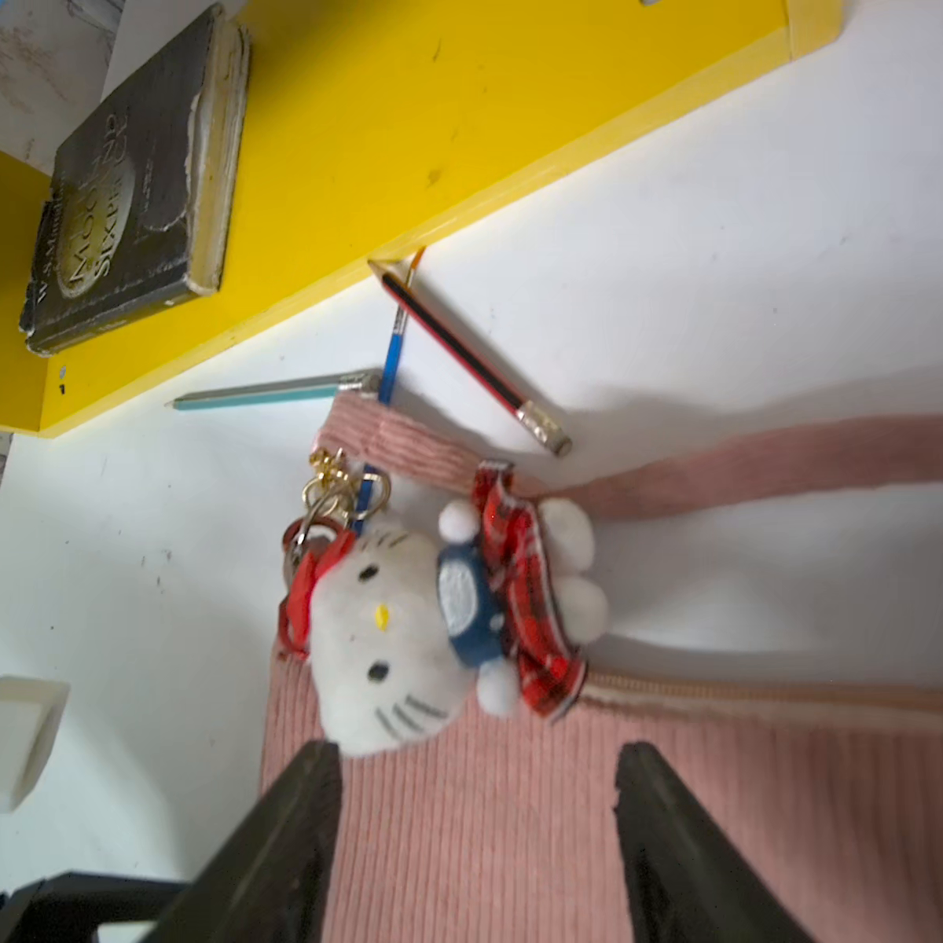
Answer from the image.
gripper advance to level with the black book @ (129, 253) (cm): 26.4
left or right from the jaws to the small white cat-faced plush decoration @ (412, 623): left
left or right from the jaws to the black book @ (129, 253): left
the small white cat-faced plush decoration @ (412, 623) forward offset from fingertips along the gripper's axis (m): 0.039
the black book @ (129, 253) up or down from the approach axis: up
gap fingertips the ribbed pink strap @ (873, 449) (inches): 4.5
